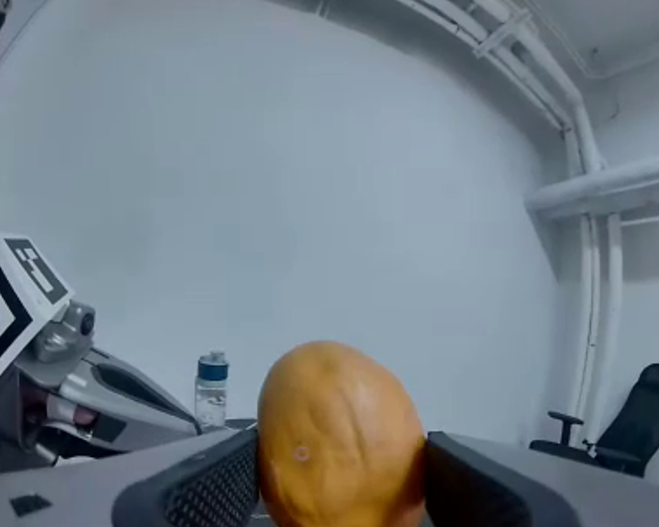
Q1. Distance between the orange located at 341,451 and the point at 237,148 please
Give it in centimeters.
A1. Approximately 110.8 centimeters

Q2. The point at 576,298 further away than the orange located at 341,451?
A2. Yes

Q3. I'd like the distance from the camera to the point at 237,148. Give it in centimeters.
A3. Approximately 98.4 centimeters

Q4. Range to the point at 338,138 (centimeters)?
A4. Approximately 112.9 centimeters

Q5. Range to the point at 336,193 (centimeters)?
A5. Approximately 108.7 centimeters

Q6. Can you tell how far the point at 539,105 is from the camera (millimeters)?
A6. Approximately 1429 millimeters

